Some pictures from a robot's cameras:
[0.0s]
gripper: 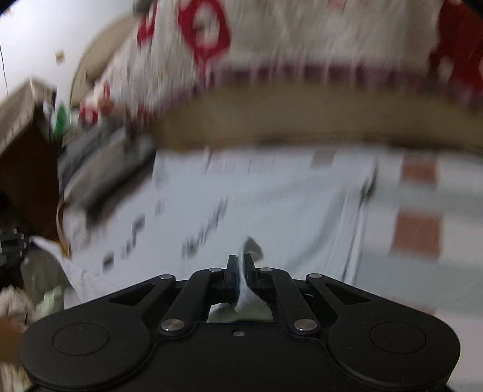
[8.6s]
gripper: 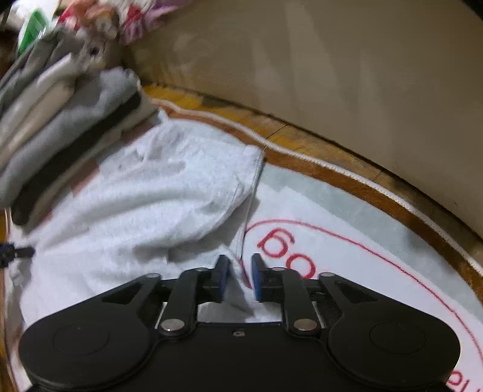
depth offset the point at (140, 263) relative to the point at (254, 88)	-4.3 inches.
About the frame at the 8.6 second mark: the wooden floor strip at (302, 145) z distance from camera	9.9 inches.
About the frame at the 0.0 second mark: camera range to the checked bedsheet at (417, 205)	9.0 inches.
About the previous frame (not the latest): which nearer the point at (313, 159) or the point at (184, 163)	The point at (313, 159).
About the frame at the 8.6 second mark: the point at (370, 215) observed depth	6.6 inches.
